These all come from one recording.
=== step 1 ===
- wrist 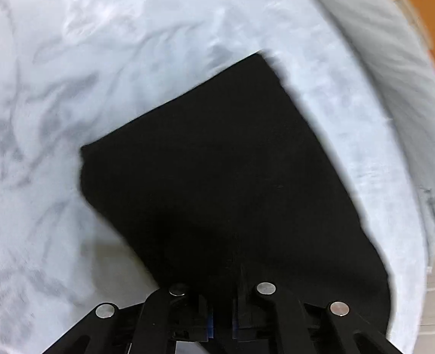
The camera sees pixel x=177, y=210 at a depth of 13 centimetres.
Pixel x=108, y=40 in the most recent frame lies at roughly 13 centimetres from the camera.
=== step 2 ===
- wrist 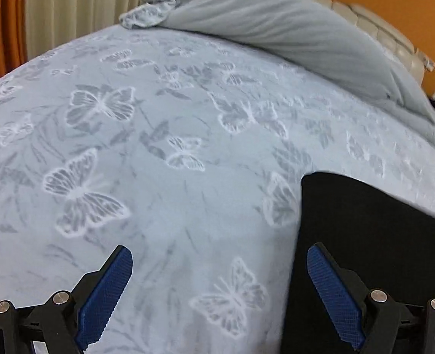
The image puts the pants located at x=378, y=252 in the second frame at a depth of 25 centimetres.
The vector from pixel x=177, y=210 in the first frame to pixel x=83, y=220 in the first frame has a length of 5 centimetres.
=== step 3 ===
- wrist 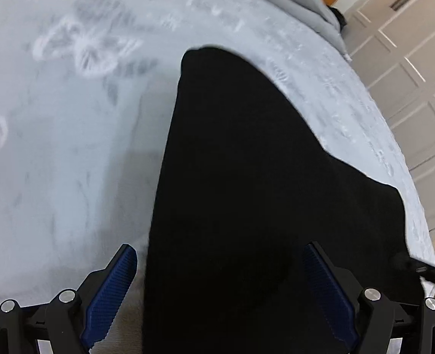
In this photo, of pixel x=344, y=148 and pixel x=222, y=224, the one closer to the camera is pixel x=222, y=224.
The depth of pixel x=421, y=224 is 51 centimetres.
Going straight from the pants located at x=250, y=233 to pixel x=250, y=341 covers 7 centimetres.
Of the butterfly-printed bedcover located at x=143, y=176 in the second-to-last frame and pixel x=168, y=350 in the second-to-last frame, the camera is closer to pixel x=168, y=350 in the second-to-last frame.
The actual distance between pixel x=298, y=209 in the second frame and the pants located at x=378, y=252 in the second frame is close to 13 centimetres.
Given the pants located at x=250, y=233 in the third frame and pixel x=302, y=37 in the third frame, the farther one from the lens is pixel x=302, y=37 in the third frame.
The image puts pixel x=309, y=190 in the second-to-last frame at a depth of 32 centimetres.
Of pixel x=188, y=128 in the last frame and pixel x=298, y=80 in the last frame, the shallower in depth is pixel x=188, y=128 in the last frame.
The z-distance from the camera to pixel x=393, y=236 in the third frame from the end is 41 centimetres.
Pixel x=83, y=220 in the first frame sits 10 centimetres from the camera.
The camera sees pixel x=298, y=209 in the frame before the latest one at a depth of 31 centimetres.
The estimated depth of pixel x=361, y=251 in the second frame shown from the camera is 25 centimetres.
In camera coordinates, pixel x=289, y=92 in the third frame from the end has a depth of 24 centimetres.
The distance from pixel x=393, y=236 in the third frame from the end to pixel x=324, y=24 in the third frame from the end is 55 centimetres.
